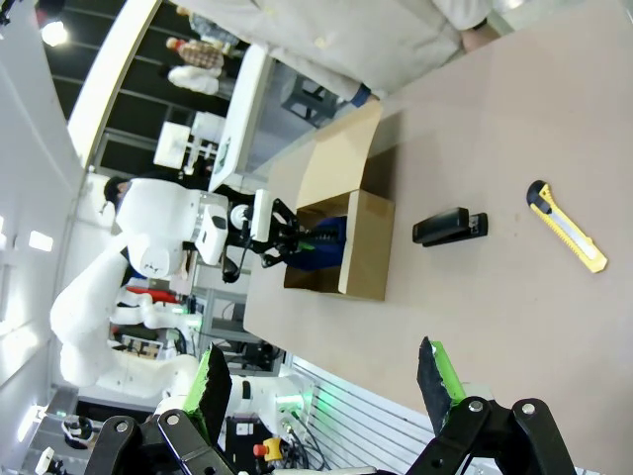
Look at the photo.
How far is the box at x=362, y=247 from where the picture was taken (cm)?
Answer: 60.4cm.
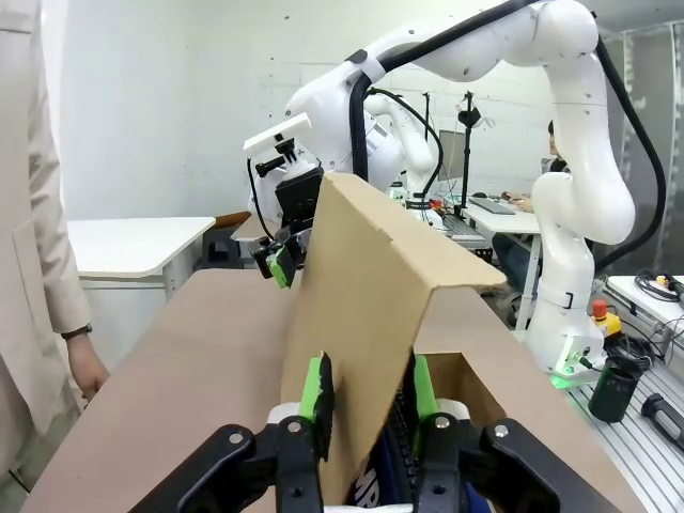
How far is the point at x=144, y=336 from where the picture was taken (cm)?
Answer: 54.0cm.
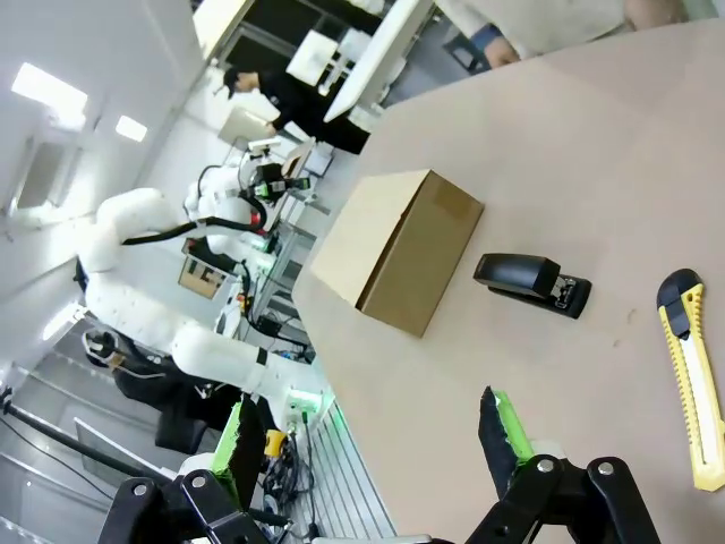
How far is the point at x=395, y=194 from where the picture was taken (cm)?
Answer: 50.4cm.
